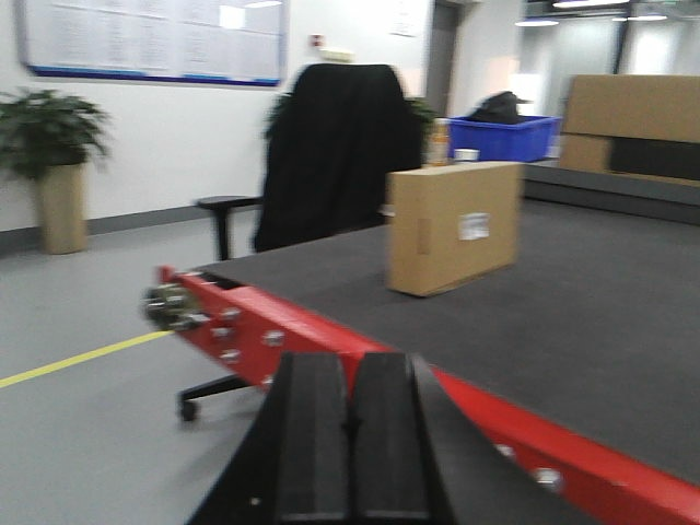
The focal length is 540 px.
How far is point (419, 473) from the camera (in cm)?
8.3
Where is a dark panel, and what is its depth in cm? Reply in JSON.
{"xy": [669, 160], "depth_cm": 136.1}
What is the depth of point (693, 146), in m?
1.300
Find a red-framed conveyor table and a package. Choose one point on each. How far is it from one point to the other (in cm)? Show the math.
Red-framed conveyor table: at (328, 334), depth ≈ 55.1 cm
Package: at (455, 228), depth ≈ 68.1 cm
Gap across the image ≈ 19.2 cm
Depth gap = 68.1 - 55.1 = 13.0 cm
Straight-line distance = sqrt(gap across the image^2 + depth gap^2) = sqrt(19.2^2 + 13.0^2) = 23.2 cm
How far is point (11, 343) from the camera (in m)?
2.302
